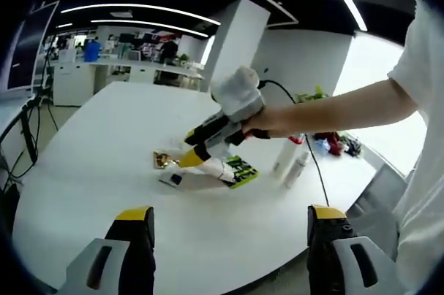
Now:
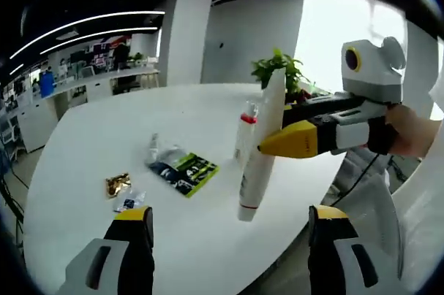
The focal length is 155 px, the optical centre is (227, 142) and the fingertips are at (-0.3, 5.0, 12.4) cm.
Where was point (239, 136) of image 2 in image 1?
[282, 152]
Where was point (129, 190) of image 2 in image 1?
[177, 167]
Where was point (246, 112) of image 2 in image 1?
[295, 134]
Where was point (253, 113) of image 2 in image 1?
[298, 136]
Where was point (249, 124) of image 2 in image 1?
[294, 144]
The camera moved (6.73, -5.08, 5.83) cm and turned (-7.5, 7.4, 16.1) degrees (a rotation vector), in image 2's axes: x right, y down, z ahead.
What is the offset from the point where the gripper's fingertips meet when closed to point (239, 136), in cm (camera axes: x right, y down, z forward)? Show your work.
In image 1: (282, 152)
Lens distortion: too large to triangulate
Depth by eye ≈ 37.3 cm
Right of the camera ≈ 3.0 cm
Down from the camera ≈ -1.3 cm
Offset = (right, down, depth) − fingertips = (3.0, -1.3, 37.3) − (-0.3, 5.0, 12.4) = (3.3, -6.3, 24.9) cm
Between the fingers? no
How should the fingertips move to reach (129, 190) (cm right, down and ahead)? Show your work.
In image 1: (177, 167)
Lens distortion: too large to triangulate
Depth by eye ≈ 27.2 cm
Right of the camera ≈ -21.0 cm
Down from the camera ≈ 10.3 cm
Offset = (right, down, depth) − fingertips = (-21.0, 10.3, 27.2) − (-0.3, 5.0, 12.4) = (-20.7, 5.3, 14.8) cm
Between the fingers? no
